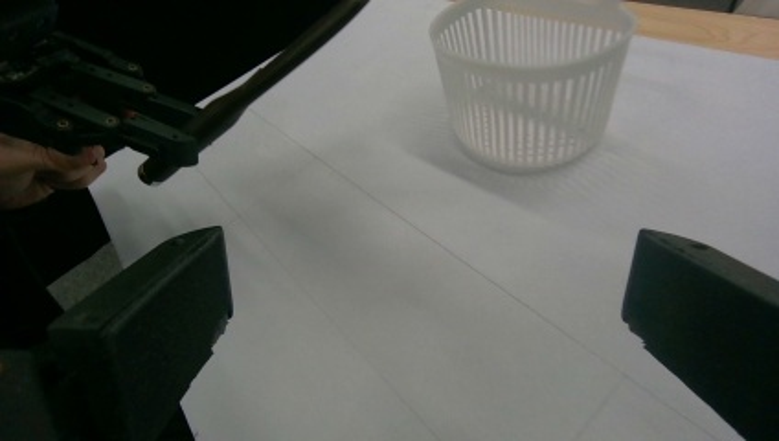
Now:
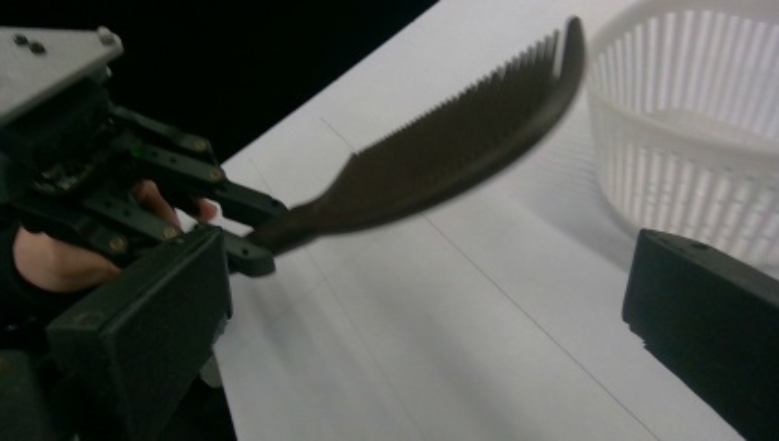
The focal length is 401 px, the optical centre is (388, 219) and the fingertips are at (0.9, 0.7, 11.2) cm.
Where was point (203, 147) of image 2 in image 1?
[135, 69]
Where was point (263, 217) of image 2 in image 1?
[186, 119]
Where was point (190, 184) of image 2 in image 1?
[123, 98]
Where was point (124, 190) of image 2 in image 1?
[64, 98]
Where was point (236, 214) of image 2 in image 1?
[166, 120]
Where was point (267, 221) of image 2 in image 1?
[189, 121]
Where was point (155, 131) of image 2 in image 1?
[92, 52]
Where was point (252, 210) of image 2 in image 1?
[177, 112]
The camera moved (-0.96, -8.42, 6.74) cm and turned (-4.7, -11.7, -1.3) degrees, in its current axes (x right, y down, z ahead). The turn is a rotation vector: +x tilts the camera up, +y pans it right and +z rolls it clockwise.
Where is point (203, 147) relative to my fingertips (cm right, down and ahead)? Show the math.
In image 1: (135, 69)
Lens distortion: small
With the camera's turn undone = (135, 69) rotated by (4.7, 11.7, 1.3) degrees = (235, 43)
Parallax in y = 43 − 147 = -104 px
Pixels from centre = 43 − 219 = -176 px
Depth = (focal length × move down − pixels from centre × move ahead) ÷ parallax = (401 × (-8.42) − (-176) × 6.74) ÷ (-104) = (-3376.42 − (-1186.24)) ÷ (-104) = -2190.18 ÷ (-104) = 21.1 cm
Right of the camera = (x − centre x) × depth ÷ focal length = (203 − 388) × 21.1 ÷ 401 = -9.7 cm
Down from the camera = (y − centre y) × depth ÷ focal length = (147 − 219) × 21.1 ÷ 401 = -3.8 cm
Offset = (right, down, depth) − fingertips = (-9.7, -3.8, 21.1) − (0.9, 0.7, 11.2) = (-10.6, -4.5, 9.9) cm
Between the fingers? no
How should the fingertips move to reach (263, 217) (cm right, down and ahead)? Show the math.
In image 1: (186, 119)
Lens distortion: small
With the camera's turn undone = (186, 119) rotated by (4.7, 11.7, 1.3) degrees = (279, 89)
Parallax in y = 89 − 217 = -128 px
Pixels from centre = 89 − 219 = -130 px
Depth = (focal length × move down − pixels from centre × move ahead) ÷ parallax = (401 × (-8.42) − (-130) × 6.74) ÷ (-128) = (-3376.42 − (-876.2)) ÷ (-128) = -2500.22 ÷ (-128) = 19.5 cm
Right of the camera = (x − centre x) × depth ÷ focal length = (263 − 388) × 19.5 ÷ 401 = -6.1 cm
Down from the camera = (y − centre y) × depth ÷ focal length = (217 − 219) × 19.5 ÷ 401 = -0.1 cm
Offset = (right, down, depth) − fingertips = (-6.1, -0.1, 19.5) − (0.9, 0.7, 11.2) = (-7.0, -0.8, 8.3) cm
Between the fingers? no
